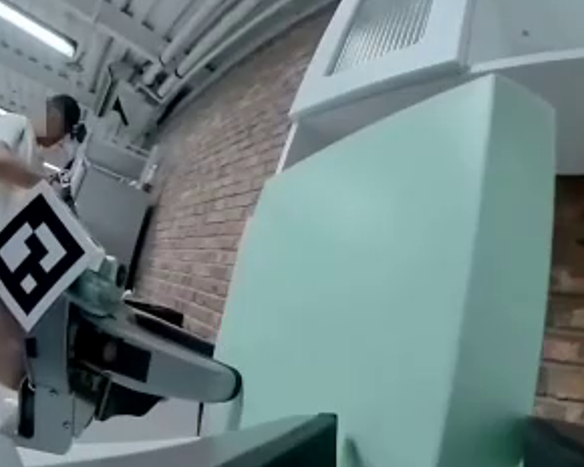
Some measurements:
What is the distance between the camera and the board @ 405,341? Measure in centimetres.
About 8.6 cm.
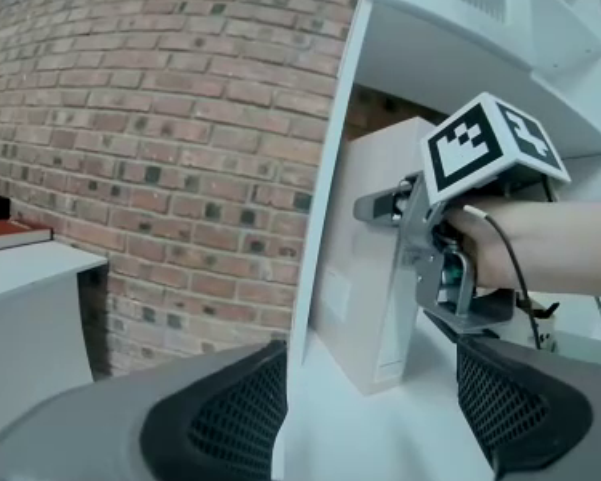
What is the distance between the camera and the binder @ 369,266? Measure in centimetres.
About 28.2 cm.
